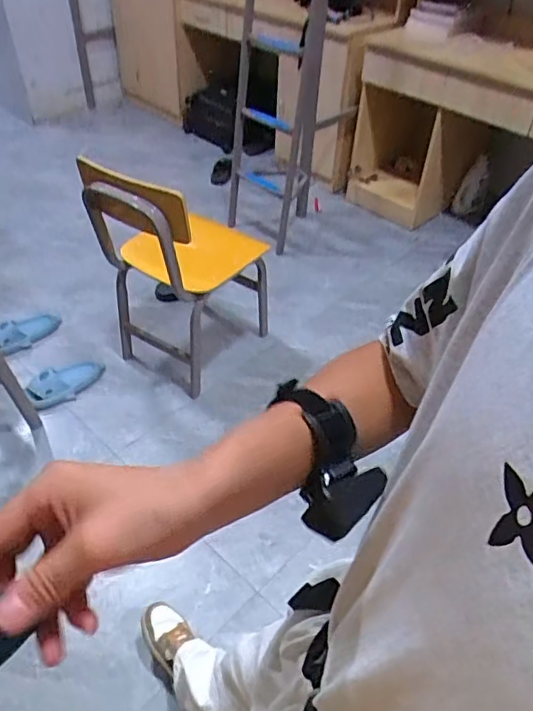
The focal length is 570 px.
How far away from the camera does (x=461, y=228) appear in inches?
99.07

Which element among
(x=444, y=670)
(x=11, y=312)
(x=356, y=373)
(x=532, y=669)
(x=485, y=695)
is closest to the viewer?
(x=532, y=669)

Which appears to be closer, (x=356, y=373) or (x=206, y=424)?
(x=356, y=373)

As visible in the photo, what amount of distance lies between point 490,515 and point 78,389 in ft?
5.49

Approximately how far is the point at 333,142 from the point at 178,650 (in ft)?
6.61

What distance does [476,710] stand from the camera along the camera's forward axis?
0.22 metres

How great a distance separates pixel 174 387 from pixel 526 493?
1.64 m

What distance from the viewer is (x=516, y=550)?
21.7 centimetres

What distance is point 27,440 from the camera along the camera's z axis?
169.3cm

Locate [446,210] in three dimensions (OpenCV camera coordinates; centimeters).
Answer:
(79.6, -63.9, 250.7)

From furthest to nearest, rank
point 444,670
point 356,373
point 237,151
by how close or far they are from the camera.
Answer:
point 237,151, point 356,373, point 444,670

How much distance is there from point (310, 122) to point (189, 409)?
4.160 ft

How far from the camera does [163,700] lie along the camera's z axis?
3.890ft

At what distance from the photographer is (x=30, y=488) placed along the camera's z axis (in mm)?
310

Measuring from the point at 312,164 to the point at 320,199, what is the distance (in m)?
0.17

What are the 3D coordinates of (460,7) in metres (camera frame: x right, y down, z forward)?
(0.731, -1.310, 2.141)

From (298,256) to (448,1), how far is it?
1103 millimetres

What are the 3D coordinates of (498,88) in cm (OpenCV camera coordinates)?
(83.6, -96.2, 204.8)

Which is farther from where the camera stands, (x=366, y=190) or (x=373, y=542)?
(x=366, y=190)

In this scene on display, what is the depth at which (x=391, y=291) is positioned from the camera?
7.475ft

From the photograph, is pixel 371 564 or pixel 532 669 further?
pixel 371 564

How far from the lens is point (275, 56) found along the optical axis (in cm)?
234.5

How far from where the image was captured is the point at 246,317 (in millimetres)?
2132
